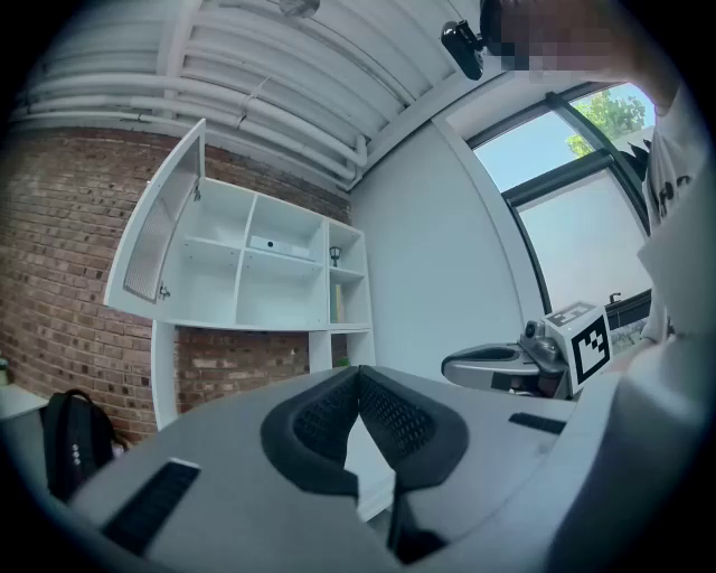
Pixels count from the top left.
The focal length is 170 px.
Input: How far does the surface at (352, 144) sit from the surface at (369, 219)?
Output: 0.836m
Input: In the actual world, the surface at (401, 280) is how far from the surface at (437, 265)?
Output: 0.265m
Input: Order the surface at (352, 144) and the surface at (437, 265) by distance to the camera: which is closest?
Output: the surface at (437, 265)
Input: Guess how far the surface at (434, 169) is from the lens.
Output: 0.974m
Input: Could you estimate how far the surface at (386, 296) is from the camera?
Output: 1.168m
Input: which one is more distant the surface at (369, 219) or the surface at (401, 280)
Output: the surface at (369, 219)
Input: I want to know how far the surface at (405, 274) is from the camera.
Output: 1.073m
